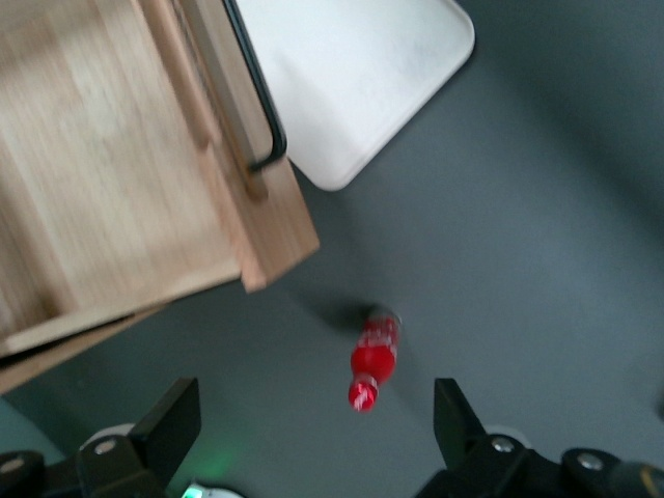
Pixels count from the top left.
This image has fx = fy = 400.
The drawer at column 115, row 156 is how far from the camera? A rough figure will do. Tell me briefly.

Close to 353 mm.

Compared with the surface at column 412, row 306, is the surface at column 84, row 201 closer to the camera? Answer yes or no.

yes

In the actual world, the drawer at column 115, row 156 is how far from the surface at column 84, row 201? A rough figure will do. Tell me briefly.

Straight line: 59 mm.

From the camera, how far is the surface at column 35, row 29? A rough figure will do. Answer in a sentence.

It's about 350 mm away.

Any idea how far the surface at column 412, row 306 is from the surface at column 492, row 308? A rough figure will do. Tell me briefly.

Around 105 mm.

